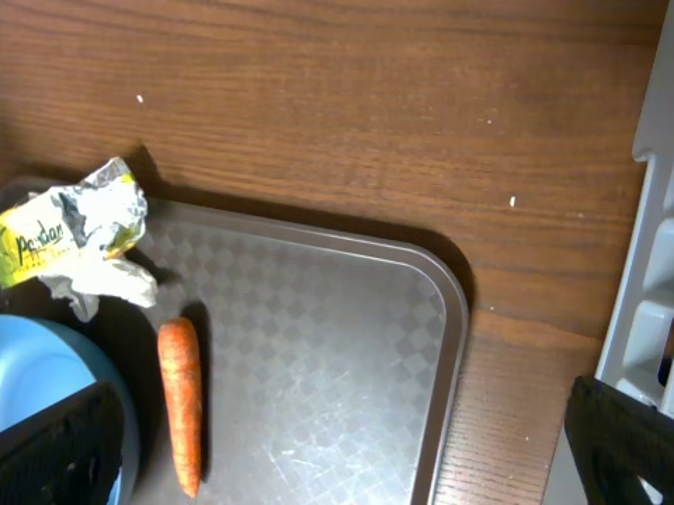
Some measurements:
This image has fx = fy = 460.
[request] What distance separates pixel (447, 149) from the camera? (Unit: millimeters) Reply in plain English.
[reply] The estimated depth of pixel (447, 149) from the camera is 298 millimeters.
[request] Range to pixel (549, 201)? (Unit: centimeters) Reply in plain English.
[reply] Looking through the camera, pixel (549, 201) is about 28.3 centimeters away.
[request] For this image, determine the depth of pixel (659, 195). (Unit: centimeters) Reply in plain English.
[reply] The camera is separated from pixel (659, 195) by 23.5 centimeters.
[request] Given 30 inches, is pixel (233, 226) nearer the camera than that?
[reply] yes
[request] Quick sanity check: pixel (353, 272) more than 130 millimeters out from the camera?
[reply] yes
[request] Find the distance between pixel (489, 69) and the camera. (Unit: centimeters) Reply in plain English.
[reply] Relative to the camera, pixel (489, 69) sits at a depth of 29.0 centimeters.
